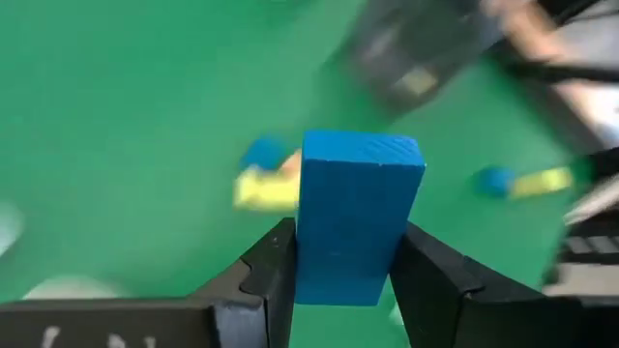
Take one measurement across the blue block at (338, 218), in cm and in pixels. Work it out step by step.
Real size ≈ 3.0 cm
Endpoints: (297, 215), (406, 223)
Size in pixels = √((406 − 297)² + (223 − 215)²) = 109 px
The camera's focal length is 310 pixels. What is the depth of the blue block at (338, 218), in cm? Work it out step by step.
Distance = focal length × real size ÷ size in pixels = 310 × 3.0 ÷ 109 = 8.5 cm
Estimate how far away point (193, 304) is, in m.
0.035
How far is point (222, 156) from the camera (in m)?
0.330
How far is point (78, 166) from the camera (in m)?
0.285
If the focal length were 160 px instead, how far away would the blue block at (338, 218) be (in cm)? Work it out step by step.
Distance = focal length × real size ÷ size in pixels = 160 × 3.0 ÷ 109 = 4.4 cm
